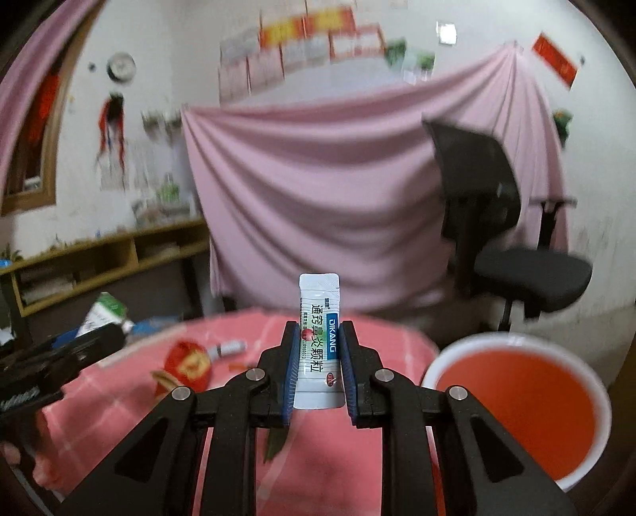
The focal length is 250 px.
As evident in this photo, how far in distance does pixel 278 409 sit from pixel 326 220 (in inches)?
38.92

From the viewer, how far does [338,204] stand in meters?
0.991

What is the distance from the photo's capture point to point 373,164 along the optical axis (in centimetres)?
95.1

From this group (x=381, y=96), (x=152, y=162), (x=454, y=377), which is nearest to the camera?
(x=454, y=377)

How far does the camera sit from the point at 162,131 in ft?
3.793

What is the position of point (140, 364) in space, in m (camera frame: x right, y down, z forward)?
(-0.266, 0.151, 0.277)

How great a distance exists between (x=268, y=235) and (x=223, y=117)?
0.685m

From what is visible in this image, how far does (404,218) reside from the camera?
0.941 meters

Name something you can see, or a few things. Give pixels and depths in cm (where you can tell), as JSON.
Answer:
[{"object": "sachet", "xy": [319, 341], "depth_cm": 11.6}, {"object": "red bin", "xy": [517, 401]}]

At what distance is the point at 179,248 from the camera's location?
3.329 feet

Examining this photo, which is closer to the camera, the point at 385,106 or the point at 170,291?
the point at 385,106

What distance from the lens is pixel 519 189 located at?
2.403 ft

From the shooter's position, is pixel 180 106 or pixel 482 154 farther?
pixel 180 106

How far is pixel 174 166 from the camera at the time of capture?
1.268 metres

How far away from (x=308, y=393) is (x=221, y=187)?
1.195 m

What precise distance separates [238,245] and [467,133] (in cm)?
112.7

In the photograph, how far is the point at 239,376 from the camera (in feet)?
0.253

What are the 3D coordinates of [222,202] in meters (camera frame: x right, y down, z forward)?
(-0.460, -0.309, 1.120)
